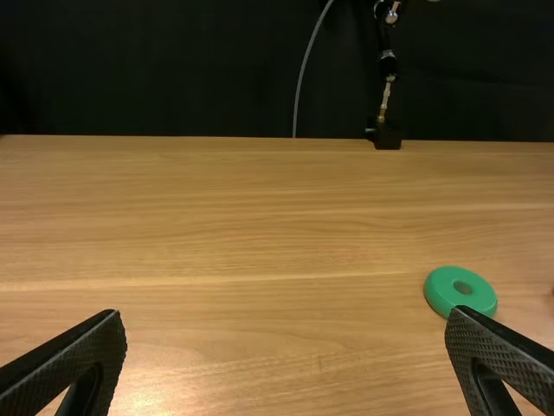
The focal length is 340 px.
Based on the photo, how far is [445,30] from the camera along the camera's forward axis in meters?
0.642

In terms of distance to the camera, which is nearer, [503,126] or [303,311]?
[303,311]

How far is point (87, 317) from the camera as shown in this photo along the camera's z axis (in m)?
0.262

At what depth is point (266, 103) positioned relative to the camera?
0.656 meters

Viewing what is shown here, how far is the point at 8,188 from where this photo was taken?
409 millimetres

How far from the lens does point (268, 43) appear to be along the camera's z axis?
604 millimetres

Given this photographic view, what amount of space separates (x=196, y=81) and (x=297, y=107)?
19.5 cm

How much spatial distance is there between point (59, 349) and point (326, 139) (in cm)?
58.2

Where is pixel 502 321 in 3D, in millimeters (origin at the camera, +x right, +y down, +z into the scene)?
(189, 98, 284)

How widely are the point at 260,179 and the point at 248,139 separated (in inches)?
5.85

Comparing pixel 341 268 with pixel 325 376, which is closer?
pixel 325 376

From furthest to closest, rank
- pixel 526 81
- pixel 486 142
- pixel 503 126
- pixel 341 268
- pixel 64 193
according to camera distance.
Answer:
pixel 503 126
pixel 526 81
pixel 486 142
pixel 64 193
pixel 341 268

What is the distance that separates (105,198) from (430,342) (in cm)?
37.5

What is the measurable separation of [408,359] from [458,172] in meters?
0.382

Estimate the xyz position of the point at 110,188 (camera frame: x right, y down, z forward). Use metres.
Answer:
(-0.214, -0.022, 0.425)

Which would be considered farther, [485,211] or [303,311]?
[485,211]

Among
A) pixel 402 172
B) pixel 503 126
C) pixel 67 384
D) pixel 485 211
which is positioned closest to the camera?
pixel 67 384

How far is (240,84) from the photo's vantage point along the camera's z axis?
0.632 meters

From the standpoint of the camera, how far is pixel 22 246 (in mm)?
324

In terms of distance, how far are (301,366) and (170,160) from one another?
1.203ft

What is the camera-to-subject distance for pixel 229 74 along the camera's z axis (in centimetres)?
62.0

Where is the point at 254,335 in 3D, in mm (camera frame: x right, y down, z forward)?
(-20, 99, 258)

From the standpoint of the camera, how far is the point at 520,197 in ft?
1.569
